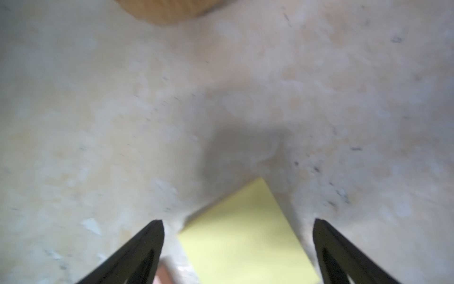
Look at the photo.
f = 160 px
To face the yellow note @ [245, 241] head-on, the hand should translate 0.3 inches right and 1.4 inches down.
Ignoring sideways offset, the yellow note @ [245, 241] is ahead of the fingertips along the tool axis by 0.6 inches.
